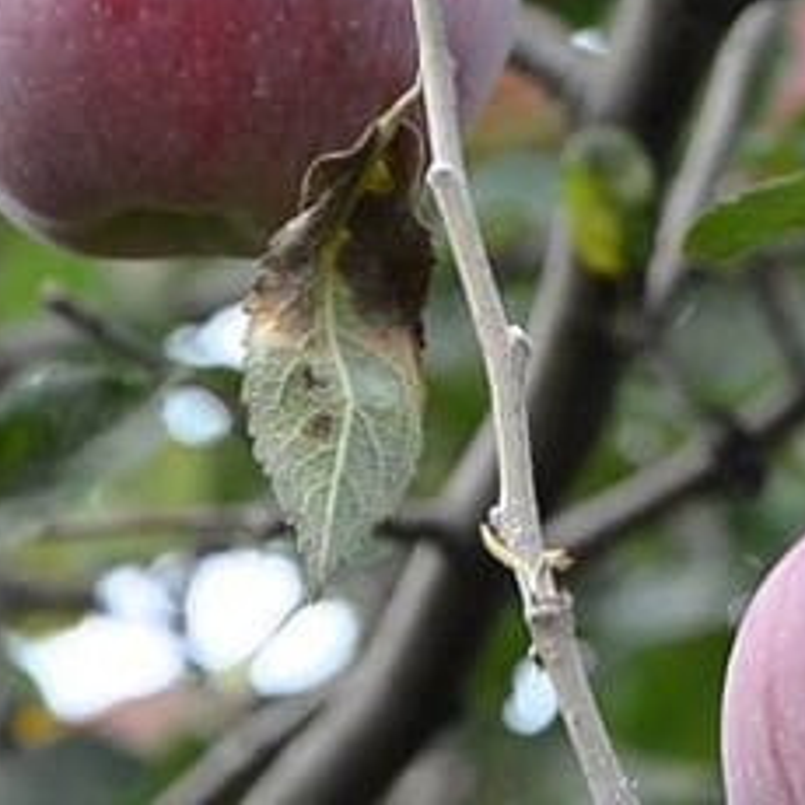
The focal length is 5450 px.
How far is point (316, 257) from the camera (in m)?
0.67
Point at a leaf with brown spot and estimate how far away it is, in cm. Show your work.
Position in the image: (341, 348)
Edge pixels: (316, 582), (379, 120)
Span in pixels = sqrt((379 - 316)^2 + (582 - 120)^2) = 466 px
Actual span: about 5.7 cm
Distance from the camera = focal length * actual span / span in pixels = 5450 * 5.7 / 466 = 66.7 cm
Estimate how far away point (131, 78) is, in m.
0.68
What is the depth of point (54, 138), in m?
0.69
